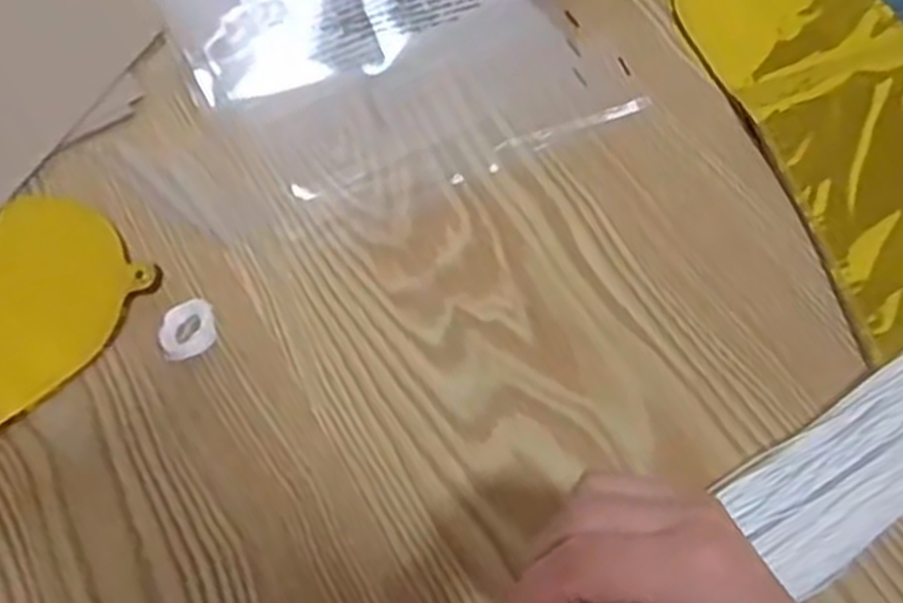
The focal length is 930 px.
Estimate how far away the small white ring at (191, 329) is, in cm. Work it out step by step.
Edges: (188, 300), (188, 359)
Actual span ≈ 2.8 cm
Apparent span = 359 − 300 = 59 px
Depth = focal length × actual span / apparent span = 930 × 2.8 / 59 = 44.1 cm
